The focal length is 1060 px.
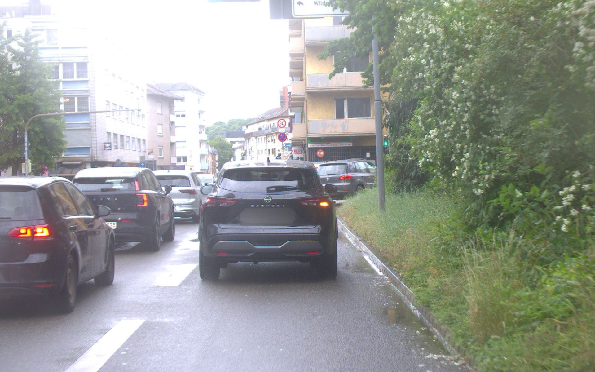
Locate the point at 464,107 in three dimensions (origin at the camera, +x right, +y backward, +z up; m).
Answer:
(1.64, -10.25, 0.72)

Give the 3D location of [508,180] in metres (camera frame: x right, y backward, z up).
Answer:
(1.85, -9.24, 0.01)

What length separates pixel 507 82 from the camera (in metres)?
9.43

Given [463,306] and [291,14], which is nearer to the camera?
[463,306]

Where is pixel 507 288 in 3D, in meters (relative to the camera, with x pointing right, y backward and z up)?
(1.68, -8.41, -0.84)

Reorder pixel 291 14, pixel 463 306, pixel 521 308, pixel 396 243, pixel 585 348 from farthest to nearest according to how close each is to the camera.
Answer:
pixel 291 14 → pixel 396 243 → pixel 463 306 → pixel 521 308 → pixel 585 348

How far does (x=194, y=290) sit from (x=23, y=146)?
62.7 meters

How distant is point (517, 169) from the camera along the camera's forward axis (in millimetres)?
8997

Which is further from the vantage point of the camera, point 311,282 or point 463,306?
point 311,282

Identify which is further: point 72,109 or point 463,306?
point 72,109

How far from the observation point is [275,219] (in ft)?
43.0

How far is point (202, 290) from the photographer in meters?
13.1

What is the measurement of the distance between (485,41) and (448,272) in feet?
8.12

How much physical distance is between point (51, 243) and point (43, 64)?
66.4 meters

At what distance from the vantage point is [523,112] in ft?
30.5

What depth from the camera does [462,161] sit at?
10952 millimetres

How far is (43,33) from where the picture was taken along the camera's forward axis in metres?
74.3

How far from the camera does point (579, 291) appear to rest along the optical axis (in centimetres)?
718

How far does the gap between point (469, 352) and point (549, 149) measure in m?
1.87

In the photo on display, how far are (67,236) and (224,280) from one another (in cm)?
294

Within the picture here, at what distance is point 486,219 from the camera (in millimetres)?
10621

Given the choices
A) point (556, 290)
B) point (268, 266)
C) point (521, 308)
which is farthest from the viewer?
point (268, 266)

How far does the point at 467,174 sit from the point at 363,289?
121 inches
